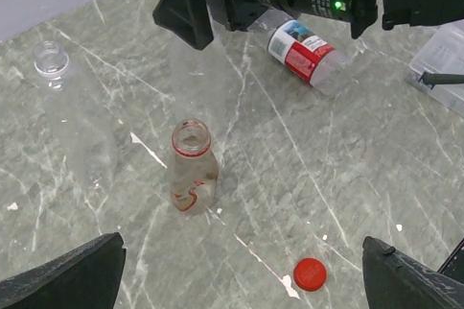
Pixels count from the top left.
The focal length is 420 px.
The fingertips would come level with the red cap at (309, 271) after a forward move of 17.1 cm.
Relative to the gripper, the red cap at (309, 271) is on the right.
